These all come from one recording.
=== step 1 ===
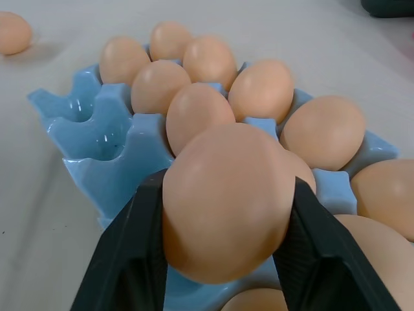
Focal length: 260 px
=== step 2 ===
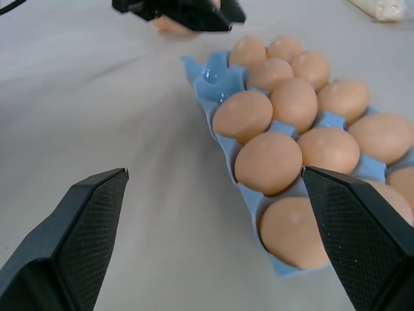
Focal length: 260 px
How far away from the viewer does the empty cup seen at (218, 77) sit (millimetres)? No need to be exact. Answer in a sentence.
The estimated depth of the empty cup seen at (218, 77) from the camera is 278 mm.
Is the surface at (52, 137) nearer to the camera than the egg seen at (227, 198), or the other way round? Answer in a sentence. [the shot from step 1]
Out of the egg seen at (227, 198) and the surface at (52, 137), closest to the camera is the egg seen at (227, 198).
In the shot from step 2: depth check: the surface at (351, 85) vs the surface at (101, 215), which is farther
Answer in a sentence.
As for the surface at (351, 85) and the surface at (101, 215), the farther away is the surface at (351, 85).
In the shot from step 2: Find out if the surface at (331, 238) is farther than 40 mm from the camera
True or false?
True.
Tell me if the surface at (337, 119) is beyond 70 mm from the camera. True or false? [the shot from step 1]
True.
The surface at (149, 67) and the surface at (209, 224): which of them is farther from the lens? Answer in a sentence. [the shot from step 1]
When the surface at (149, 67) and the surface at (209, 224) are compared by camera distance, the farther is the surface at (149, 67).
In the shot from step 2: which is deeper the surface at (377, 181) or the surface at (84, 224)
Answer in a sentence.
Ranking the surface at (377, 181) and the surface at (84, 224) by depth, the farther comes out as the surface at (377, 181).
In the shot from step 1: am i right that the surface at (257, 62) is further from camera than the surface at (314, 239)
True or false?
True.
